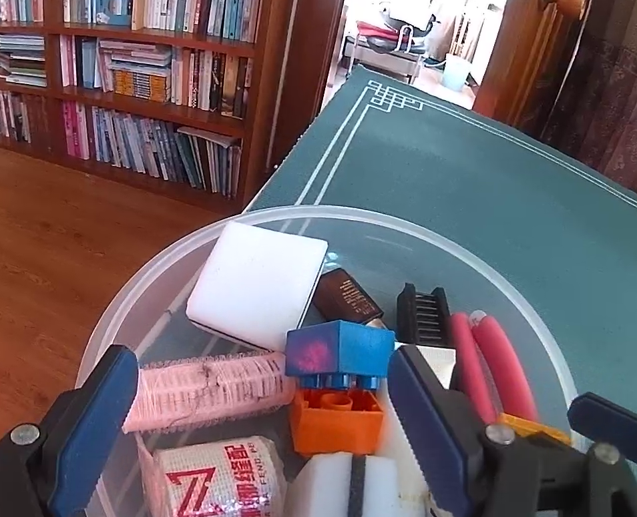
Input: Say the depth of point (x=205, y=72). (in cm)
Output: around 112.0 centimetres
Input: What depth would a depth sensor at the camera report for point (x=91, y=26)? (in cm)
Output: around 103.2 centimetres
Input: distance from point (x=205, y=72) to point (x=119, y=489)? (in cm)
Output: around 122.8 centimetres
